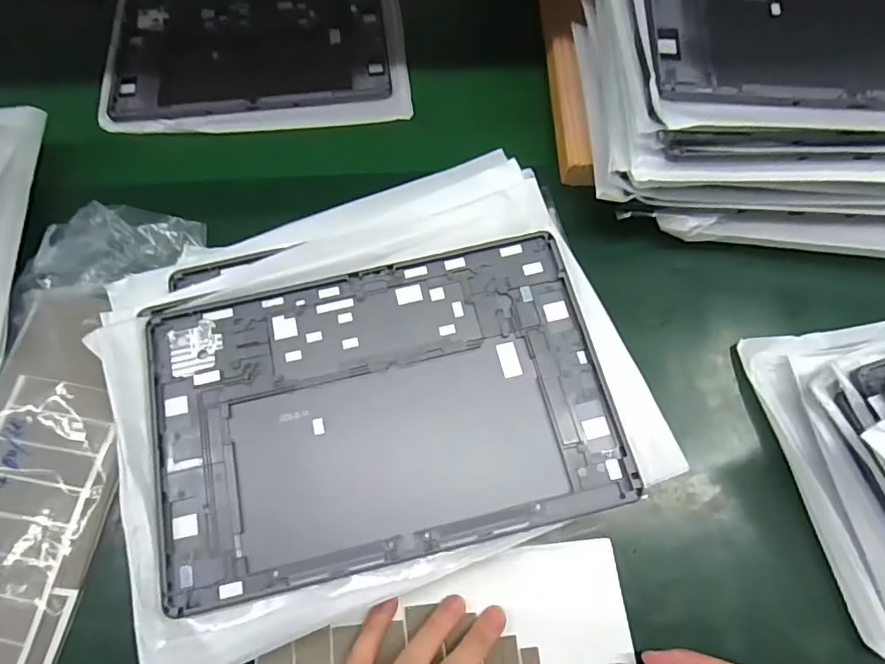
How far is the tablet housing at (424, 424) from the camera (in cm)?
30.1
